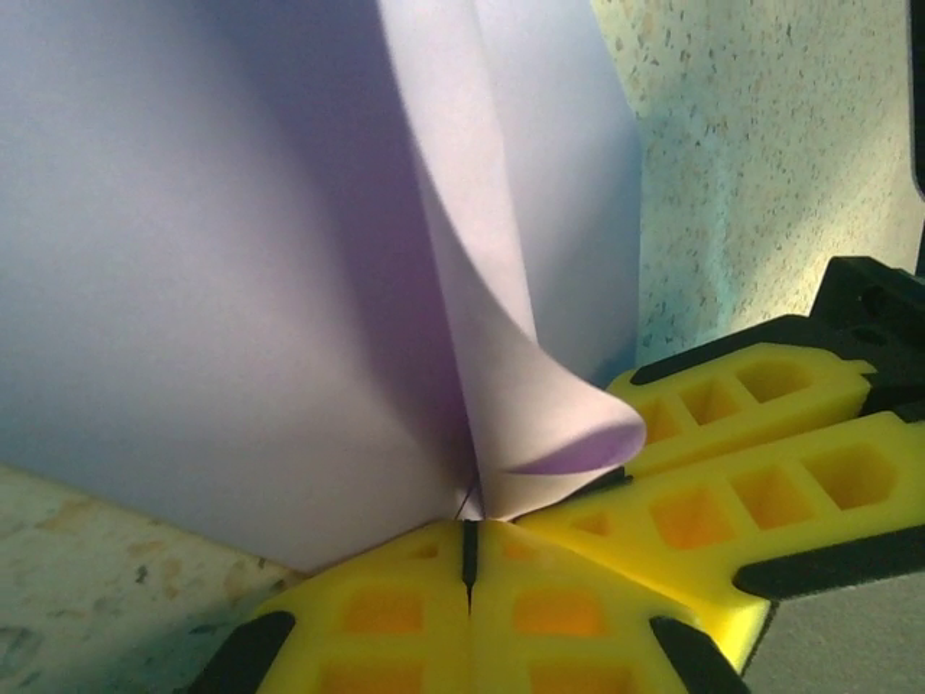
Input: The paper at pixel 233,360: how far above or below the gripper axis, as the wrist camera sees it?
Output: up 43 millimeters
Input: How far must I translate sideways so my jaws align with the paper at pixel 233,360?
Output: left 27 millimeters
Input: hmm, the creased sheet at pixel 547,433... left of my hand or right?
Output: right
